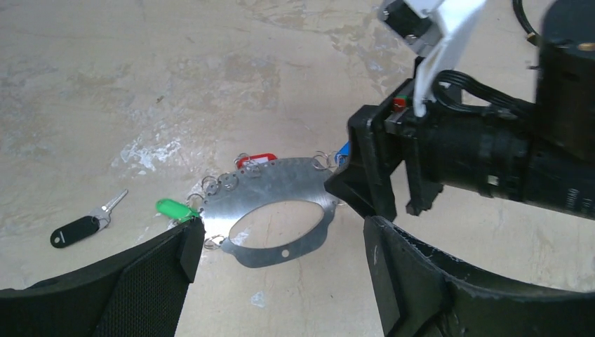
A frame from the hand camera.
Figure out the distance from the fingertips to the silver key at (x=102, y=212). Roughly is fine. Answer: It measures 11 in.
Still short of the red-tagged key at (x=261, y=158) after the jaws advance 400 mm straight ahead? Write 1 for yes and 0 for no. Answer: 0
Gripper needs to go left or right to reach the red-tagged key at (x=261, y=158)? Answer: Easy: left.
